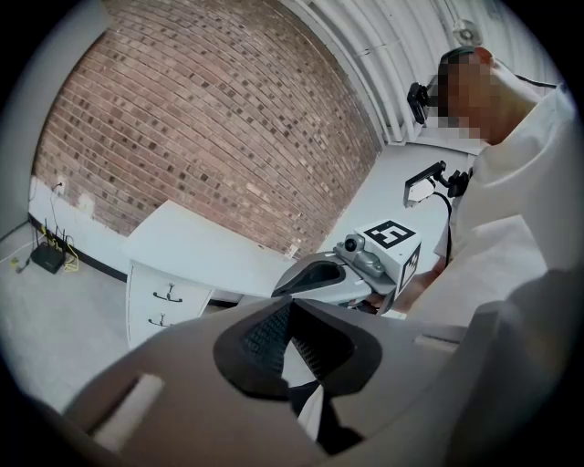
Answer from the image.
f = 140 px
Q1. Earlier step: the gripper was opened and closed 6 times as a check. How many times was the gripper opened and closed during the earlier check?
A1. 6 times

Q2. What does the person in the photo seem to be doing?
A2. Operating a hand-held gripper

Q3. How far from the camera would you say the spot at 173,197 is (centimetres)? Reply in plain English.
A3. I'd say 67.1 centimetres.

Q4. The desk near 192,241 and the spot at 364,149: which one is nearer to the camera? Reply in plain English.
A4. Going with the desk near 192,241.

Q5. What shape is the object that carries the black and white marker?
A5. It is shaped like a cube.

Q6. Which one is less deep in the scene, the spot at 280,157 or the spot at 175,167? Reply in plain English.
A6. Pretty sure it's the spot at 175,167.

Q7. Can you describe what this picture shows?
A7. A fisheye view past dark gripper jaws shows a person in a white top with devices mounted on the head and chest, in a room with a brick wall and white furniture.

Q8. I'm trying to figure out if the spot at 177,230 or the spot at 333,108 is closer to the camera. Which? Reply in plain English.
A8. The spot at 177,230 is closer.

